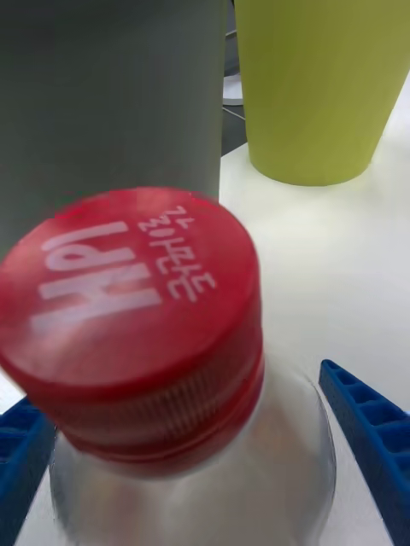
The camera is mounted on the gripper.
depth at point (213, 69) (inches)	6.0
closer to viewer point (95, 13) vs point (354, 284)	point (95, 13)
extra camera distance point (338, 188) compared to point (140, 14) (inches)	11.3
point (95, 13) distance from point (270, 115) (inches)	11.5
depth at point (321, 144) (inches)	14.1
